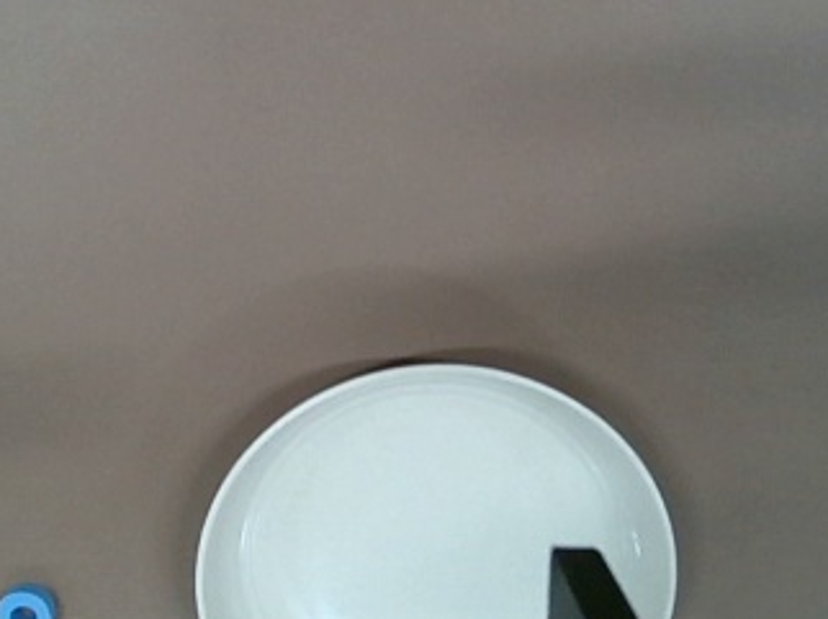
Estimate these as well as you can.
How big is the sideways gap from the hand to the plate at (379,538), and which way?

Best guess: 3.4 cm to the right.

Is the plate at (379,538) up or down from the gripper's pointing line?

Move down.

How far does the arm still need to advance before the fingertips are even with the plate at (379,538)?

Roughly 25.0 cm.

